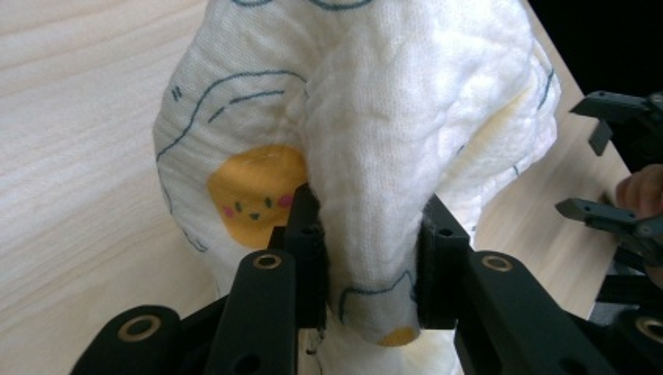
If I'm looking through this camera, how far away is the soft white cloth at 368,133?
[A] 12.2 cm
[B] 7.0 cm
[C] 4.1 cm
[D] 21.1 cm
B
Camera-to-spot at 585,217 range?
[A] 10.0 cm
[B] 15.0 cm
[C] 22.5 cm
[D] 33.8 cm
C
How far do you reckon the spot at 363,275 is from the soft white cloth at 368,133?
[A] 8.7 cm
[B] 14.6 cm
[C] 3.1 cm
[D] 5.2 cm
C
Can you tell me whether the spot at 57,153 or the spot at 329,177 is closer to the camera?
[A] the spot at 57,153
[B] the spot at 329,177
B
Checking: how far is the spot at 507,228 from my camera right now?
[A] 56.5 cm
[B] 26.3 cm
[C] 12.2 cm
B
